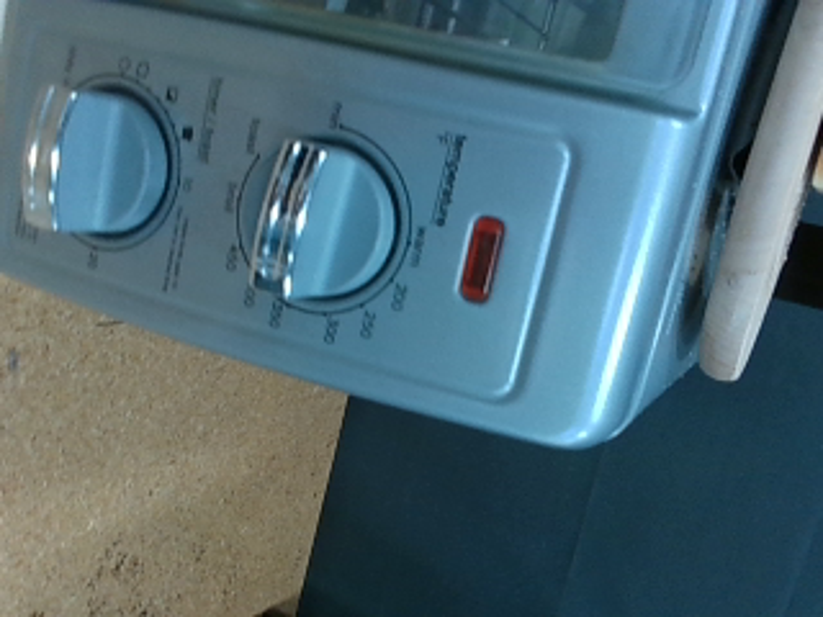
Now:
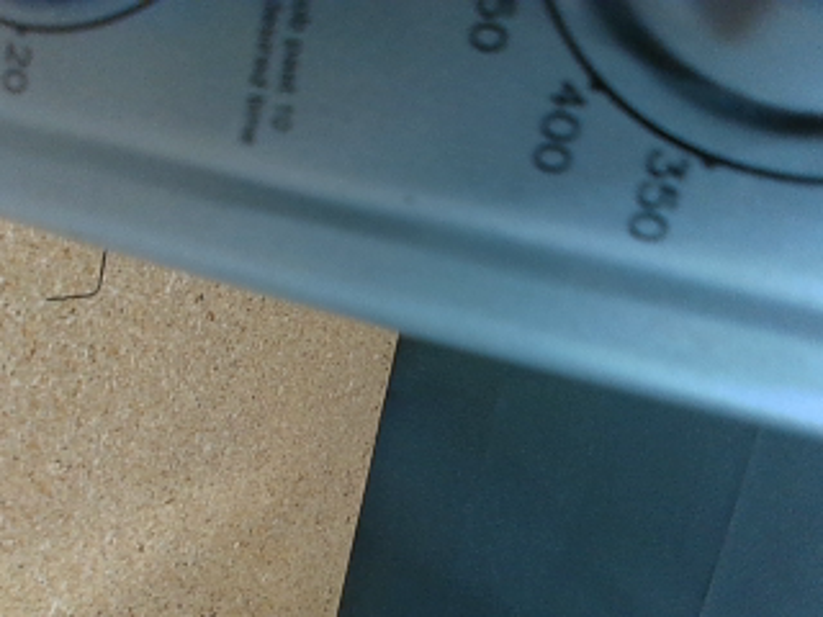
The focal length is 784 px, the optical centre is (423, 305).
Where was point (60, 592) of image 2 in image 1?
[95, 515]
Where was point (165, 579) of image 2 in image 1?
[167, 518]
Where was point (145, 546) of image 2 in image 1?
[153, 492]
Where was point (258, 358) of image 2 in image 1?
[239, 366]
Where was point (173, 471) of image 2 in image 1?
[175, 441]
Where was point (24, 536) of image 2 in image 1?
[74, 473]
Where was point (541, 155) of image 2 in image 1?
[246, 301]
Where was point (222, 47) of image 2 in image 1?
[157, 261]
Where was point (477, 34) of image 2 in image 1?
[228, 265]
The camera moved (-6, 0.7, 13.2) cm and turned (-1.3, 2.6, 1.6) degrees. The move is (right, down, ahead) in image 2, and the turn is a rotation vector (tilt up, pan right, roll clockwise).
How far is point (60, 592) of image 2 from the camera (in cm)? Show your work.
In image 1: (95, 515)
Lens distortion: small
With the camera's turn undone = (95, 515) rotated by (1.3, -2.6, -1.6) degrees = (60, 510)
Shift in y = 510 − 592 = -82 px
Pixels from centre = 510 − 305 = 205 px
Depth = (focal length × move down − pixels from centre × move ahead) / shift = (784 × 0.7 − 205 × 13.2) / (-82) = (548.8 − 2706) / (-82) = -2157.2 / (-82) = 26.3 cm
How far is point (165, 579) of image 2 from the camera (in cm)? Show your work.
In image 1: (167, 518)
Lens distortion: small
With the camera's turn undone = (167, 518) rotated by (1.3, -2.6, -1.6) degrees = (135, 510)
Shift in y = 510 − 579 = -69 px
Pixels from centre = 510 − 305 = 205 px
Depth = (focal length × move down − pixels from centre × move ahead) / shift = (784 × 0.7 − 205 × 13.2) / (-69) = (548.8 − 2706) / (-69) = -2157.2 / (-69) = 31.3 cm
